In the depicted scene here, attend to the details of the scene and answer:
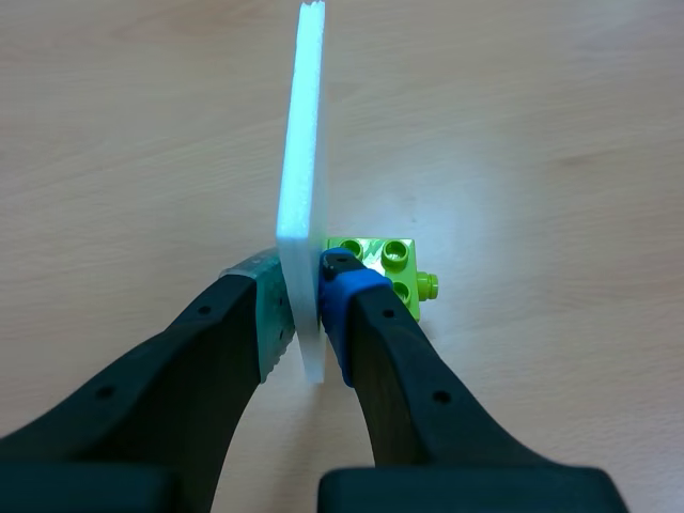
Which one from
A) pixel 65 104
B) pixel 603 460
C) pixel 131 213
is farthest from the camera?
pixel 65 104

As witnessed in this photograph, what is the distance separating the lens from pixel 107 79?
26.9cm

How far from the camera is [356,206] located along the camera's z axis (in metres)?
0.210

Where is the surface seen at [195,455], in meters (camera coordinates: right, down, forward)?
(-0.030, 0.039, 0.081)

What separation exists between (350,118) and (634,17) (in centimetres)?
20.9

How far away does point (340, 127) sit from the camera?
0.238 m

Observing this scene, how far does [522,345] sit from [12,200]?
0.876ft

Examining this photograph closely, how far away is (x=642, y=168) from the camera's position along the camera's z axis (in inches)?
8.50

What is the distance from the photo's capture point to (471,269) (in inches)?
7.49

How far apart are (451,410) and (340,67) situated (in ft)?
0.812

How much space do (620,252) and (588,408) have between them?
77 millimetres

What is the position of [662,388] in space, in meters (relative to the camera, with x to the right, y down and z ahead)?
(0.123, 0.053, 0.162)

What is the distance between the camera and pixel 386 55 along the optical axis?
0.269 metres

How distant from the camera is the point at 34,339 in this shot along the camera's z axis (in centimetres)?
18.3

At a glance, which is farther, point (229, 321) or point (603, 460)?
point (603, 460)

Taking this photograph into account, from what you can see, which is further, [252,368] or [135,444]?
[252,368]

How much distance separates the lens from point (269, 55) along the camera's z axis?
27.4cm
